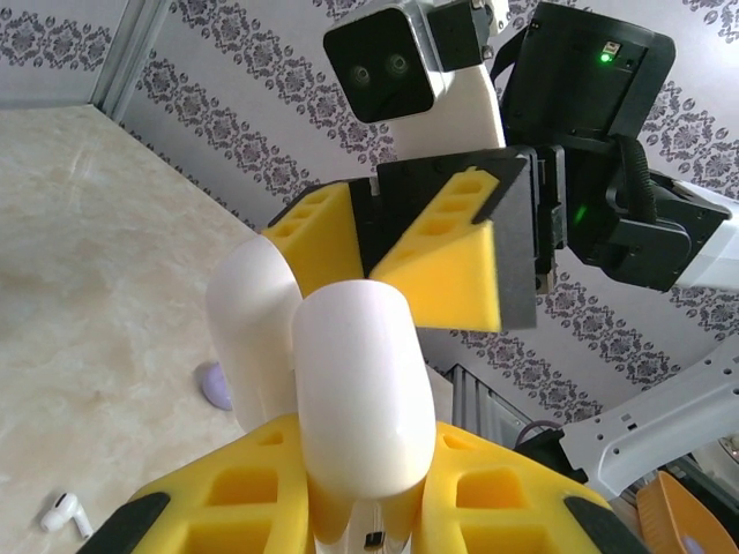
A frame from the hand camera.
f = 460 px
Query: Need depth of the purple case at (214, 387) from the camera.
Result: 0.417 m
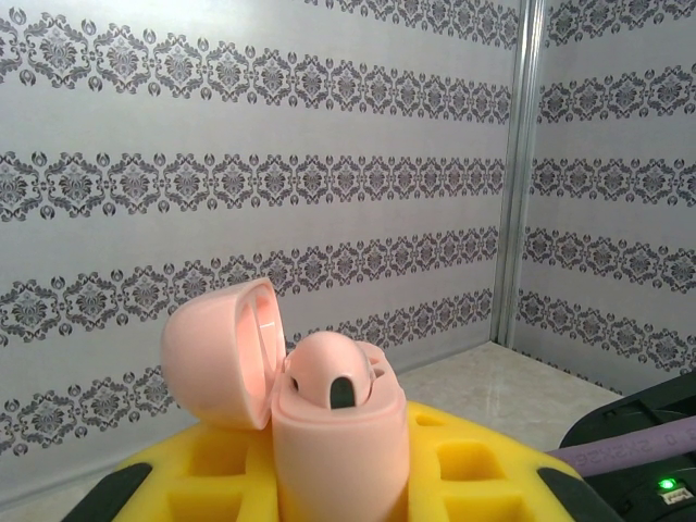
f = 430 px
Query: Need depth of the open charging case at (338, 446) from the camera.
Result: 0.055 m
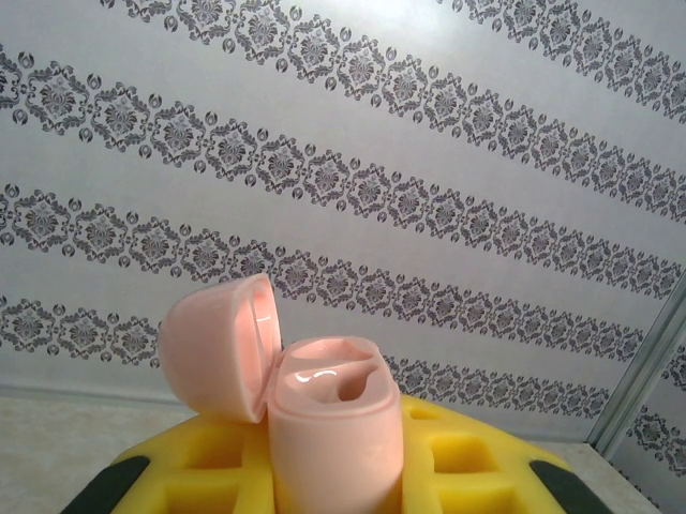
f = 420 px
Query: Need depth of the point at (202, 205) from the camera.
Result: 0.504 m
